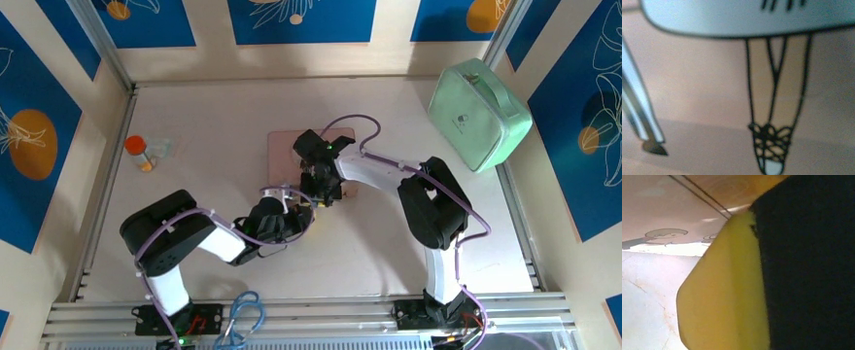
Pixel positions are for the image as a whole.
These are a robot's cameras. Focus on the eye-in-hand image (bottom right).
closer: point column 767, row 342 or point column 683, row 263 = point column 767, row 342
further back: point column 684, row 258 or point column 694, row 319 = point column 684, row 258
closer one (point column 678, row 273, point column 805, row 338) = point column 805, row 338
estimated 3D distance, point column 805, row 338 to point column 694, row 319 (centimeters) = 2.6
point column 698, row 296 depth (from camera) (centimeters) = 5.8
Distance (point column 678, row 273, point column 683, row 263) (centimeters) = 0.7
